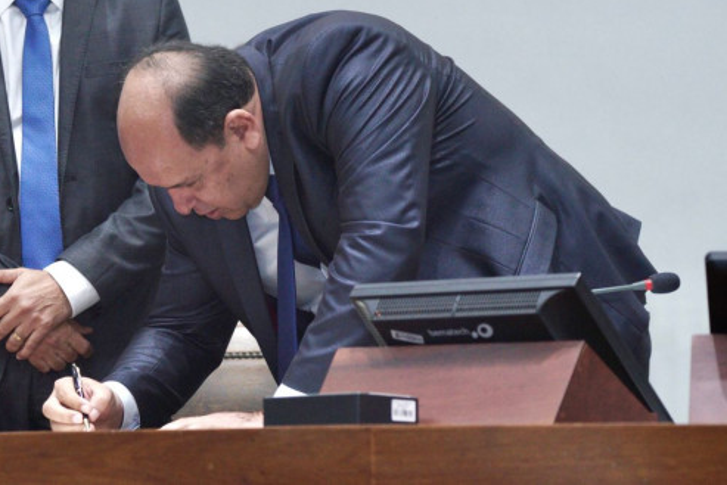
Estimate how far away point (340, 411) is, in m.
7.02
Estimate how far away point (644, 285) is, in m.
7.36
